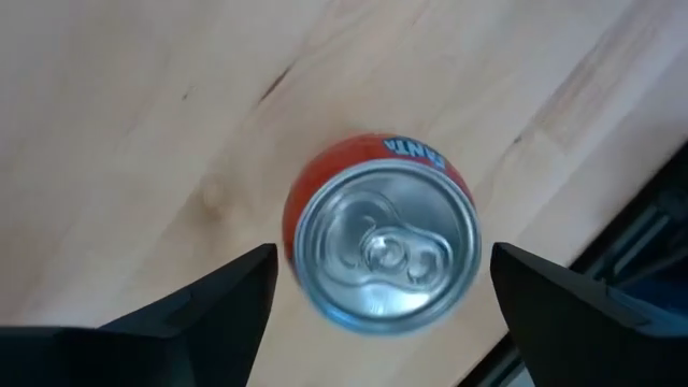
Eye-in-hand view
What left-right shift would put the TCP in line with the can @ x=381, y=230? Report lengths in millimetres. No need to be exact. Answer: Right by 1 mm.
State the up/down offset of the can @ x=381, y=230 from the gripper's pointing line in the end effector's frame. Report lengths in millimetres. No need to be exact. Answer: Up by 6 mm.
Along the approach vector, what's the offset from the TCP to the can @ x=381, y=230? Report lengths in millimetres. No need to be exact. Answer: 8 mm.
